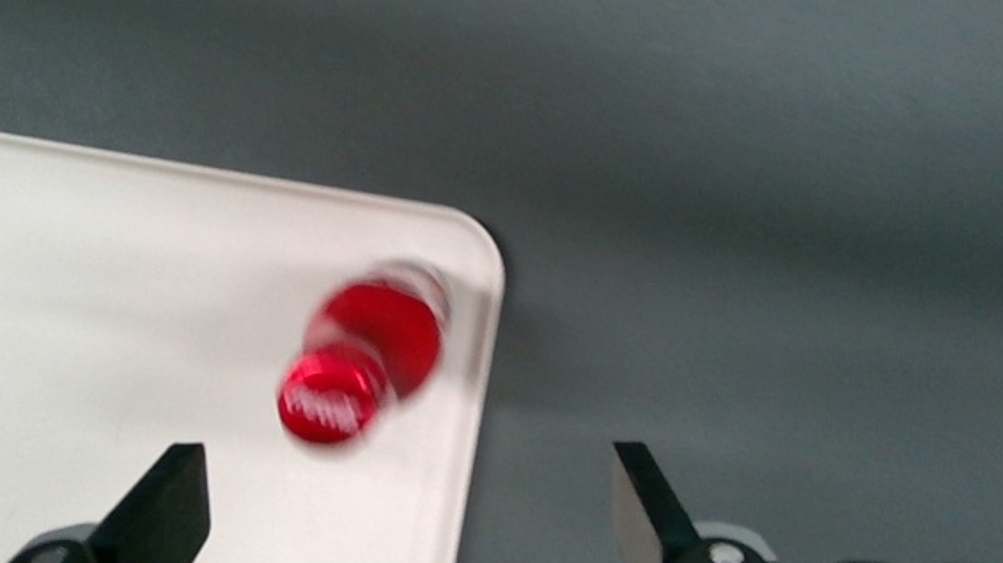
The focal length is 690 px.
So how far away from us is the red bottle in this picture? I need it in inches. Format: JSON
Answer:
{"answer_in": 10}
